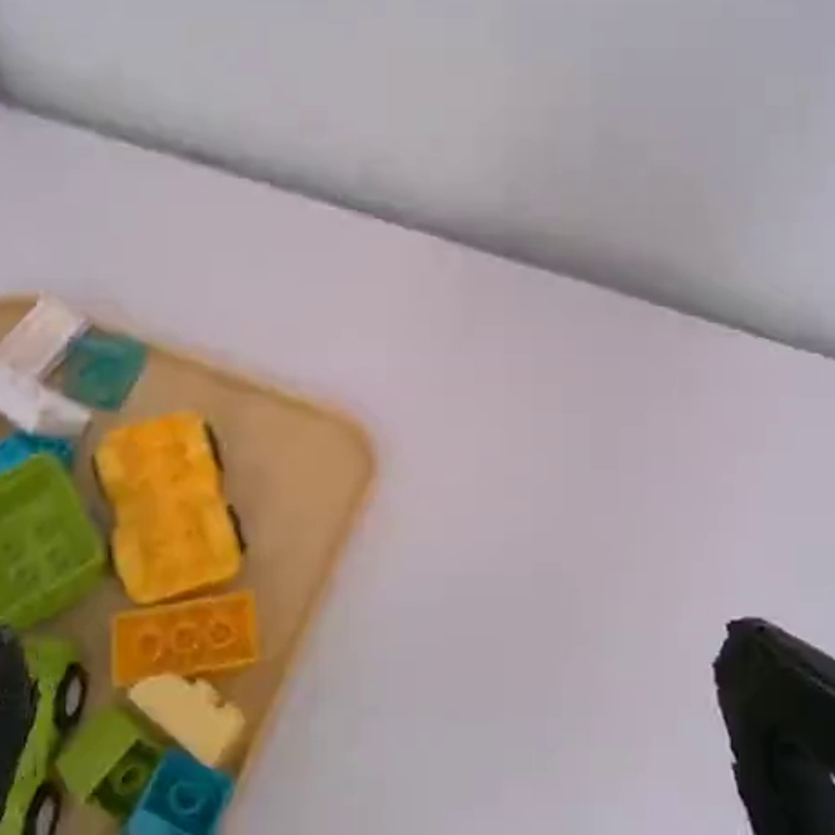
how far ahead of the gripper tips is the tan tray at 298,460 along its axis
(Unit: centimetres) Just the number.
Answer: 27.0
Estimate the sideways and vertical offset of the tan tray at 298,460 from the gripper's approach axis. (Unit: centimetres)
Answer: left: 4.2, then down: 12.8
